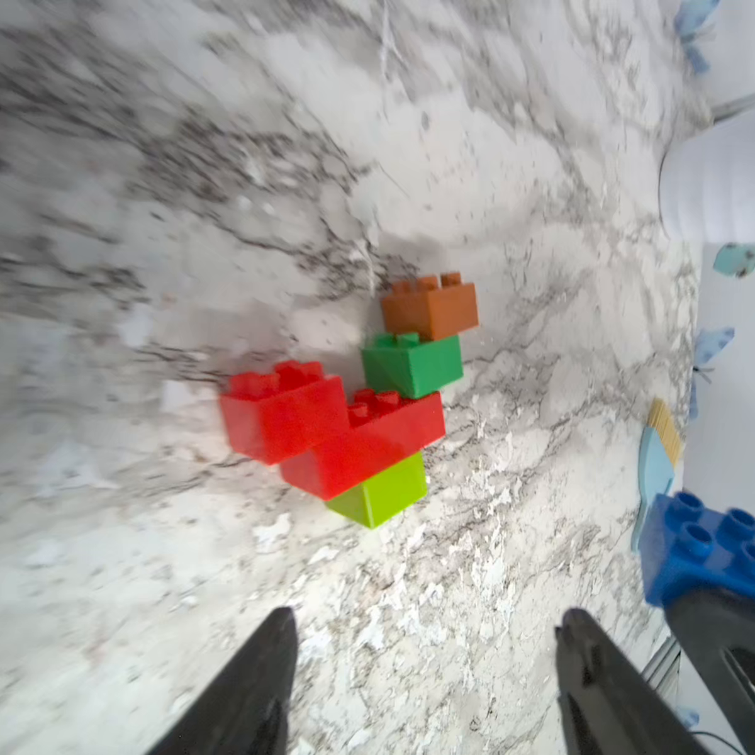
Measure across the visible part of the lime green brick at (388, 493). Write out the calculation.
Actual size ≈ 3.5 cm
Endpoints: (347, 516), (424, 474)
Size in pixels = √((424 − 347)² + (516 − 474)²) = 88 px
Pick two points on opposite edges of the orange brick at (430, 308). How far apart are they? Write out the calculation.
Actual size ≈ 4.3 cm
Endpoints: (383, 317), (476, 300)
Size in pixels = √((476 − 383)² + (317 − 300)²) = 95 px
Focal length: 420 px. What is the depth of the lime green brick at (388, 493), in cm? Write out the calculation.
Depth = focal length × actual size / size in pixels = 420 × 3.5 / 88 = 16.7 cm
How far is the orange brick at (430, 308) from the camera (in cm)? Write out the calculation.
Depth = focal length × actual size / size in pixels = 420 × 4.3 / 95 = 19.0 cm
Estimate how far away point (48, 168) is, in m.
0.11
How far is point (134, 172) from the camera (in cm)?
12.6
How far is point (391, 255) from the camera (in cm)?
19.8
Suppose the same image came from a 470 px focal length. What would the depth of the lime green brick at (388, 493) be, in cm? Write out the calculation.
Depth = focal length × actual size / size in pixels = 470 × 3.5 / 88 = 18.7 cm
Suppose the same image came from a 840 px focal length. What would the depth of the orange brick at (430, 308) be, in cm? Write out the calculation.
Depth = focal length × actual size / size in pixels = 840 × 4.3 / 95 = 38.0 cm
